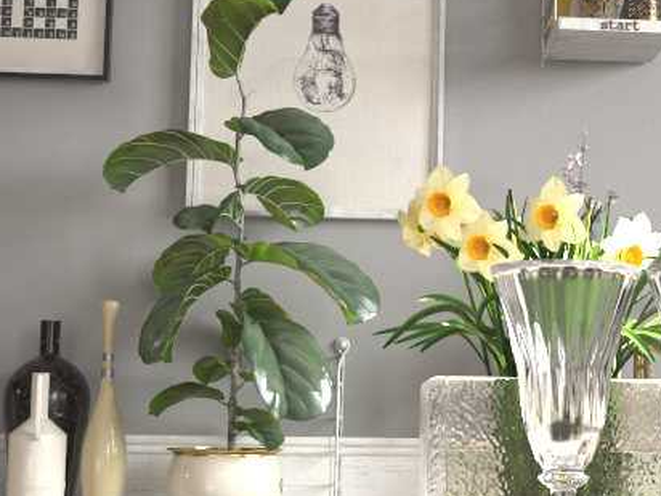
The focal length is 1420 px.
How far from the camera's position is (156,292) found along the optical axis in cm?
328

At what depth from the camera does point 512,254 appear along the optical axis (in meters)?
1.16

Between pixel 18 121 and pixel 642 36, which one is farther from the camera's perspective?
pixel 18 121

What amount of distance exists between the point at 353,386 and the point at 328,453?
162 mm

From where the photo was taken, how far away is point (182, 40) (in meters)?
3.35

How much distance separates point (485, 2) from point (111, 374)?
47.6 inches

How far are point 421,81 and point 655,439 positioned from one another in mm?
2240

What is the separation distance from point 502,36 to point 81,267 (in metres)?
1.10

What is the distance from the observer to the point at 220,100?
10.8 ft

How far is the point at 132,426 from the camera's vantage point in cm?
325

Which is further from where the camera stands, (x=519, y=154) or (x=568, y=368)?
(x=519, y=154)

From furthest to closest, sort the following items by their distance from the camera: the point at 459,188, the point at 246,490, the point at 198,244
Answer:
the point at 198,244, the point at 246,490, the point at 459,188

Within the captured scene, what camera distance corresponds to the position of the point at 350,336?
3255mm

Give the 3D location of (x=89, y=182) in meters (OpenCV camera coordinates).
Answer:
(-0.54, -0.15, 3.31)

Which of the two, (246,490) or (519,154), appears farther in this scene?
(519,154)

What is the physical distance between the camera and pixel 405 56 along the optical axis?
3302mm

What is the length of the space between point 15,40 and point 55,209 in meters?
0.39

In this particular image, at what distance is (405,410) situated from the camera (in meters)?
3.23

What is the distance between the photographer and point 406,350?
3.25 metres

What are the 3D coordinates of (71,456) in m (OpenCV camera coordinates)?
(-0.54, 0.44, 3.10)

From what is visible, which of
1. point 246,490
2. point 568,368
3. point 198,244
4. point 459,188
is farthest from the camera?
point 198,244

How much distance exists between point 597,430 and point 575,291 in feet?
0.26

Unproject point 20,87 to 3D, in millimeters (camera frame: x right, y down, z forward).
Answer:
(-697, -364, 3345)
